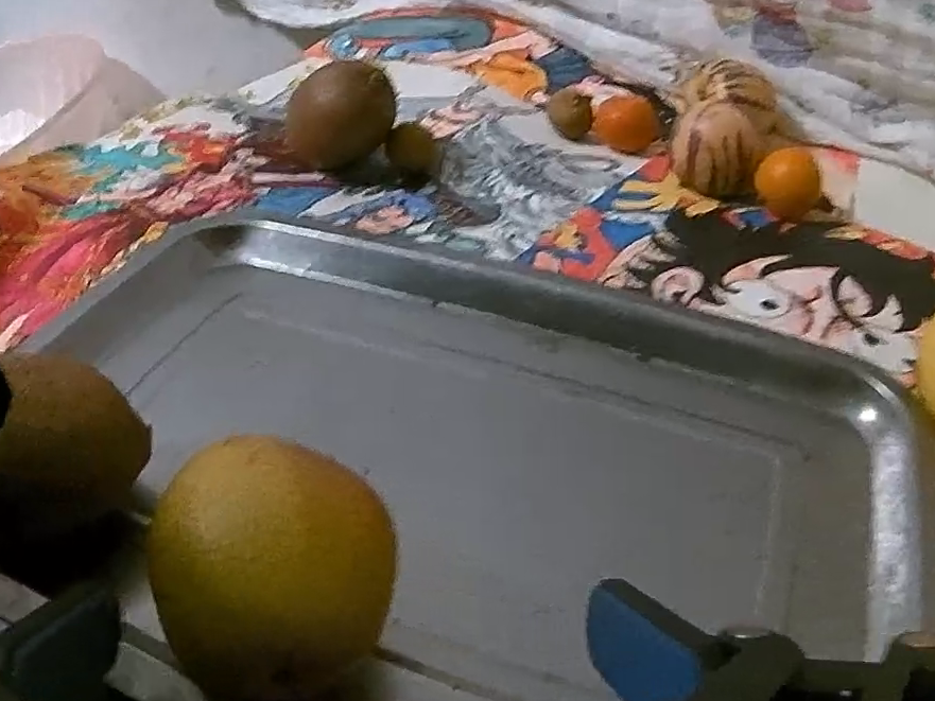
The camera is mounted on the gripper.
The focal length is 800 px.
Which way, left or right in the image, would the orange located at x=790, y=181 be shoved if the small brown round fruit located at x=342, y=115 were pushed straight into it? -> Right
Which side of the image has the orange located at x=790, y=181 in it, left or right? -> Right
